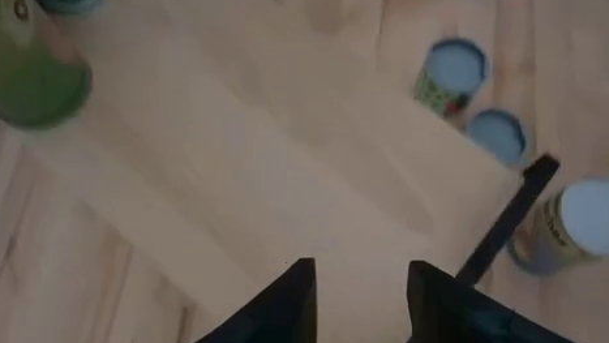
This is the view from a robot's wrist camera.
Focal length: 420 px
Input: Which way, left or right in the image, would the silver-topped can located at (454,71) be shoved if the white-topped can located at (582,230) were pushed straight into it?
Output: Left.
Input: Which has fewer pixel columns between it and the image's right edge: the white-topped can located at (582,230) or the silver-topped can located at (454,71)?
Output: The white-topped can.
